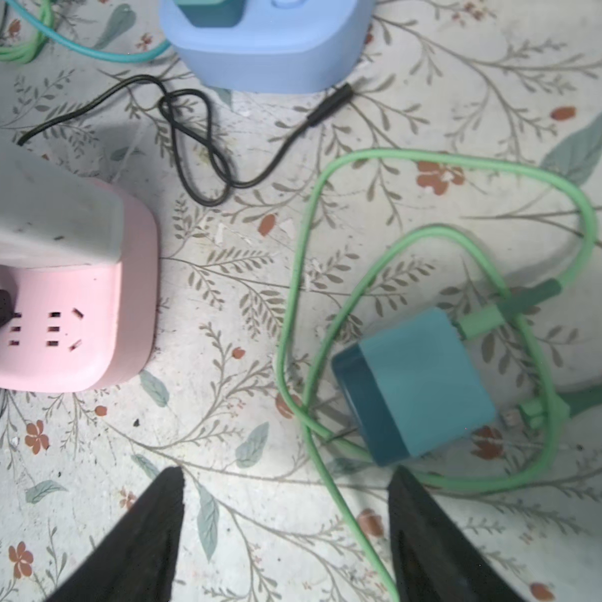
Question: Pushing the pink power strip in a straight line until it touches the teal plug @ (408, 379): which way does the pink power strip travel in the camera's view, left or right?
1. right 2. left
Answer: 1

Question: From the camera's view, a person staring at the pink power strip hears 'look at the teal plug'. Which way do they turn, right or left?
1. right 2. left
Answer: 1

